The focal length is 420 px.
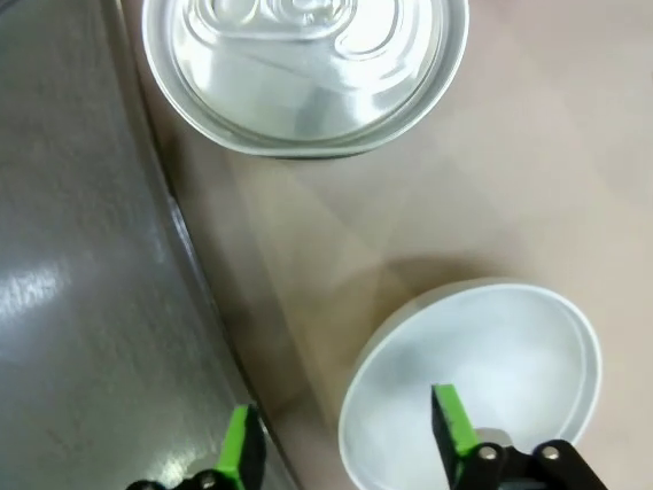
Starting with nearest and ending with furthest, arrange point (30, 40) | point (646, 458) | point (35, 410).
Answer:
1. point (30, 40)
2. point (35, 410)
3. point (646, 458)

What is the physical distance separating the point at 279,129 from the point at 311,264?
58mm

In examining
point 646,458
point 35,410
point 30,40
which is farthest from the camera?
point 646,458

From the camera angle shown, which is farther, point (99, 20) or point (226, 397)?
point (226, 397)

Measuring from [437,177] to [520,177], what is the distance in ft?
0.134

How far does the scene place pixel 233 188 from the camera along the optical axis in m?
0.169

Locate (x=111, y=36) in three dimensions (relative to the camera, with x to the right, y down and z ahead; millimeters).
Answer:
(-93, -91, 149)

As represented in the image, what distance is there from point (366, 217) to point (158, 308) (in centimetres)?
10.0

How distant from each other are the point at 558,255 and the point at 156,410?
0.214 meters

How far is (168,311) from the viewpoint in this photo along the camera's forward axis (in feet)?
0.573

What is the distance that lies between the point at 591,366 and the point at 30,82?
28.5 cm

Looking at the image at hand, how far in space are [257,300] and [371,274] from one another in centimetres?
5.1

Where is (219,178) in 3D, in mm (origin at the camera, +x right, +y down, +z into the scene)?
(-44, -28, 167)

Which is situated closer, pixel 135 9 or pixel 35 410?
pixel 135 9

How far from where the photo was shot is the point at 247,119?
155 mm

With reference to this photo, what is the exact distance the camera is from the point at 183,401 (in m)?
0.185

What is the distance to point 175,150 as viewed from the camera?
164 mm

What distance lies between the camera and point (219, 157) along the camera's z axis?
166 mm

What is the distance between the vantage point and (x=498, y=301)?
15.0cm

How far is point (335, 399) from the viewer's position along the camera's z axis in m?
0.192

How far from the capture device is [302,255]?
17.6 centimetres

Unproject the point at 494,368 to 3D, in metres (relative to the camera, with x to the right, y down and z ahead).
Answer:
(0.077, 0.057, 0.175)

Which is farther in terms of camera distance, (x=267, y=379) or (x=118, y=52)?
(x=267, y=379)
